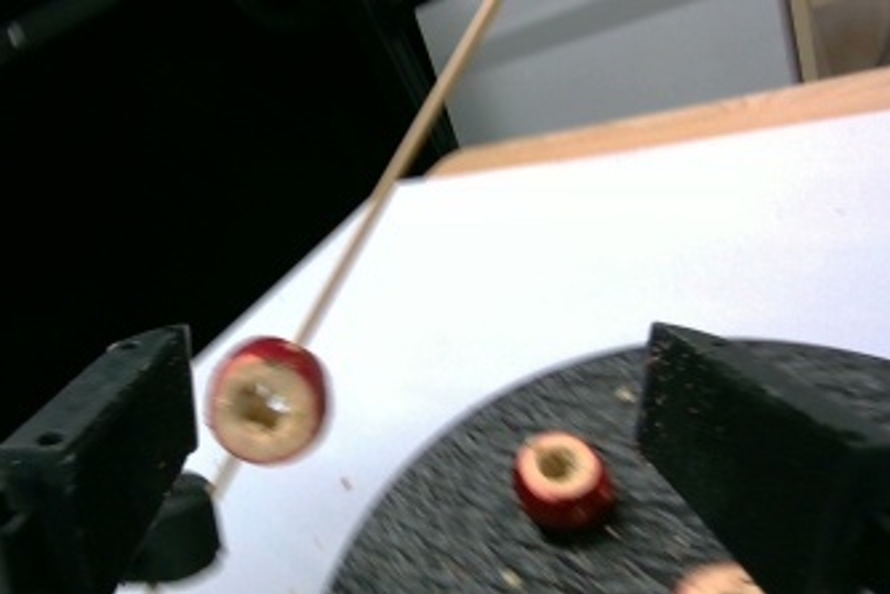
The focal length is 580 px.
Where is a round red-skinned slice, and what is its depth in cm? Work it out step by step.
Location: (267, 403)
Edges: (267, 336), (267, 462)
Size in pixels = 462 - 336 = 126 px
True size: about 2.9 cm
Depth = focal length * true size / size in pixels = 580 * 2.9 / 126 = 13.3 cm
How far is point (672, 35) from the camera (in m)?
1.33
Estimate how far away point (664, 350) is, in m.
0.09
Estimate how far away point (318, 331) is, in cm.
42.5
